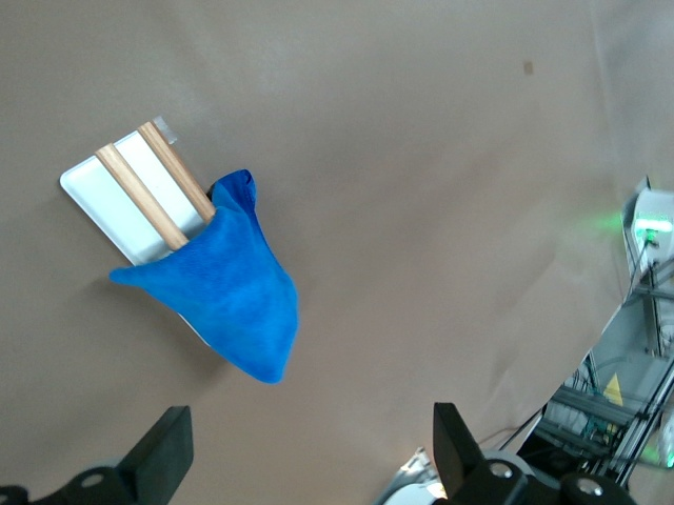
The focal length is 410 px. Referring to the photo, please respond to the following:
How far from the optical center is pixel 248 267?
1.211ft

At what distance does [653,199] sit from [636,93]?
0.278 m

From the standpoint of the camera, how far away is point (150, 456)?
0.384 feet

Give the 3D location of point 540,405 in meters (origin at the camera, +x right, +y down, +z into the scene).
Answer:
(0.456, 0.338, 0.922)

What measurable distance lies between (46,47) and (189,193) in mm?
194

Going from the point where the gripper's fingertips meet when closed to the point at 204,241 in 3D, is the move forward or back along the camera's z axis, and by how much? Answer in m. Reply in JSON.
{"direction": "forward", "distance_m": 0.169}

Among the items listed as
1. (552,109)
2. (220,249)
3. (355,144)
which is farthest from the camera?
(552,109)

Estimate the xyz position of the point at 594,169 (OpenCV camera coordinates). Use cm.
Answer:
(59.2, -20.3, 94.3)

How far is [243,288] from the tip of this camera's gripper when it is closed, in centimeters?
21.3

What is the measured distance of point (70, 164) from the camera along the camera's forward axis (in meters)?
0.388

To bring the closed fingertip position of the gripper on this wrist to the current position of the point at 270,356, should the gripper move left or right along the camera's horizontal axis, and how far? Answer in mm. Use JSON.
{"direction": "left", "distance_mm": 56}

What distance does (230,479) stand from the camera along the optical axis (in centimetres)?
51.5

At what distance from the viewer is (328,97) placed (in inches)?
21.04

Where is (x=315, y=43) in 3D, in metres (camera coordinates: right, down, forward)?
(-0.032, -0.272, 0.517)

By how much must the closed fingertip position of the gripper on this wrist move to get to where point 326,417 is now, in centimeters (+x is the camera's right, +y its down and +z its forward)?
(-0.9, 17.0, 42.6)

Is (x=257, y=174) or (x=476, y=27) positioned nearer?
(x=257, y=174)

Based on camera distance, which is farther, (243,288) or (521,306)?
(521,306)

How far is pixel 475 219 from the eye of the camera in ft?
2.376

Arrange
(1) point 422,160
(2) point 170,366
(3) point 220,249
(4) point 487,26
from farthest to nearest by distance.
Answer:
(4) point 487,26 > (1) point 422,160 > (2) point 170,366 > (3) point 220,249

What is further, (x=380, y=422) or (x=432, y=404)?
(x=432, y=404)

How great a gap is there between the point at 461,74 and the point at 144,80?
0.486 m

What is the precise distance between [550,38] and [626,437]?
4.157 ft

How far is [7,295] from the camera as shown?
372 millimetres

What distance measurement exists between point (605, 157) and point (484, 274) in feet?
1.631

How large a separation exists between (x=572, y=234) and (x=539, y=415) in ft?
1.374

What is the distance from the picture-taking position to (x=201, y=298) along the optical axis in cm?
33.8

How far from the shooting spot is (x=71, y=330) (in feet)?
1.320
